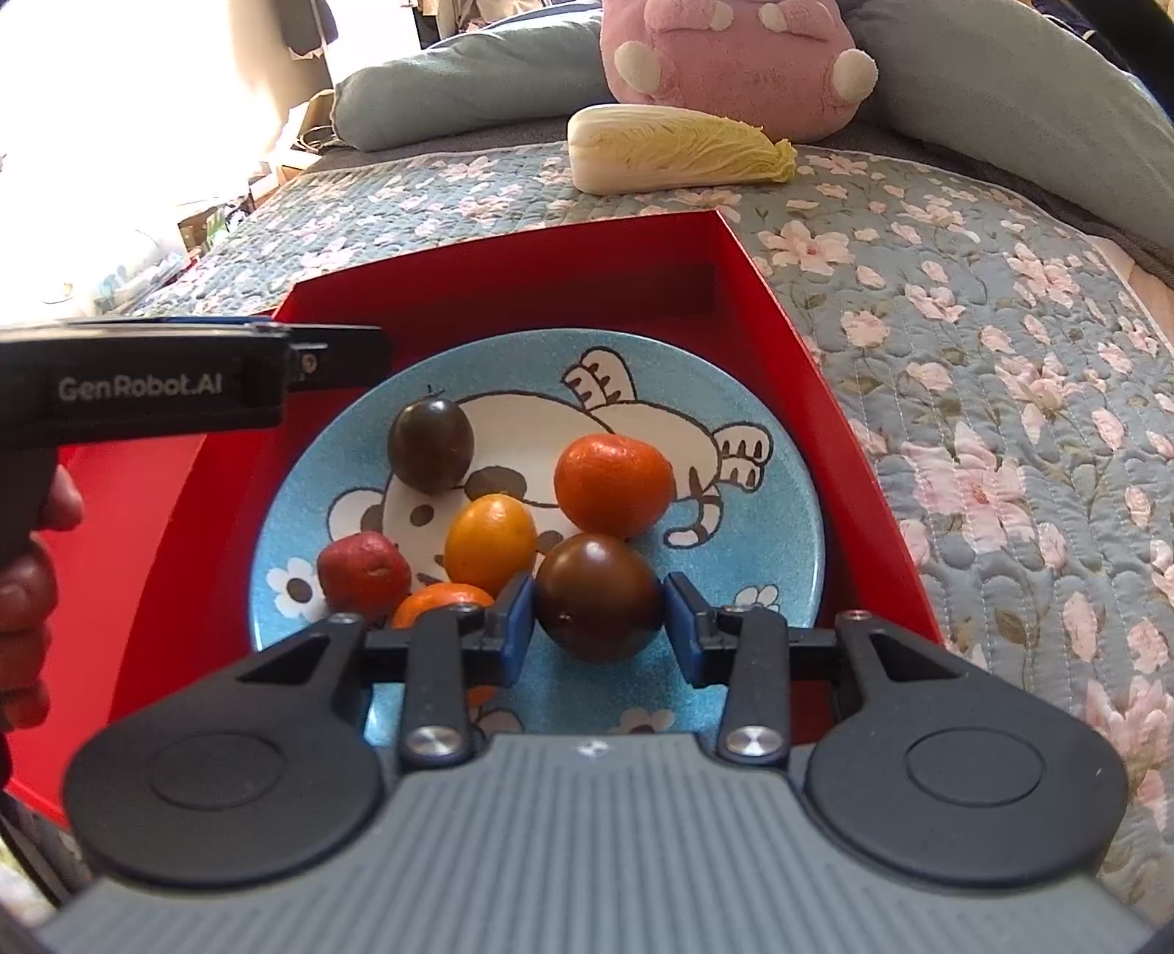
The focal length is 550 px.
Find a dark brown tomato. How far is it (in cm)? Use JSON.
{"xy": [599, 597], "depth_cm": 11.9}
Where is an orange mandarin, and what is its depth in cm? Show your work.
Pixel: (613, 483)
Edge pixels: (554, 471), (674, 500)
Size in the image = √((674 − 554)² + (500 − 471)²) = 123 px
Real size ≈ 4.2 cm
Distance = focal length × real size ÷ size in the image = 550 × 4.2 ÷ 123 = 18.8 cm
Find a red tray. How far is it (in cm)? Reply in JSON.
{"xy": [828, 411], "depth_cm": 15.6}
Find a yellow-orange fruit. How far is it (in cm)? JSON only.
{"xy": [491, 544], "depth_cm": 17.2}
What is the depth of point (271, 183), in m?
1.309
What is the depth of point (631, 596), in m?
0.121
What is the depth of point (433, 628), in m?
0.084
